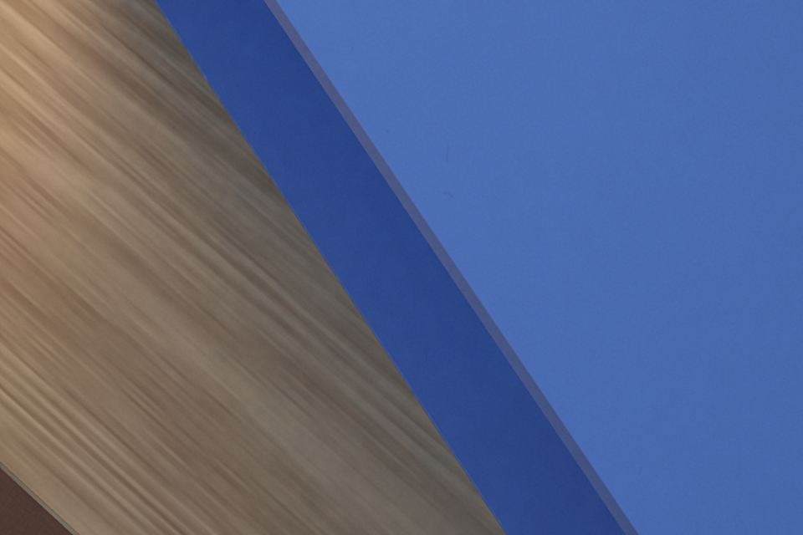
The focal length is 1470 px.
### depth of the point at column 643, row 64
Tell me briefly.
Around 28.6 centimetres.

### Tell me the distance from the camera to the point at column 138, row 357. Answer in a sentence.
The camera is 55.7 centimetres from the point at column 138, row 357.

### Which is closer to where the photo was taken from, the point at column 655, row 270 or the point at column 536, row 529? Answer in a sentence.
That's the point at column 655, row 270.

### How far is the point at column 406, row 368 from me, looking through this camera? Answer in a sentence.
Its depth is about 54.2 centimetres.

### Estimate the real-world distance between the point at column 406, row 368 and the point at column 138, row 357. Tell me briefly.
approx 10.3 centimetres

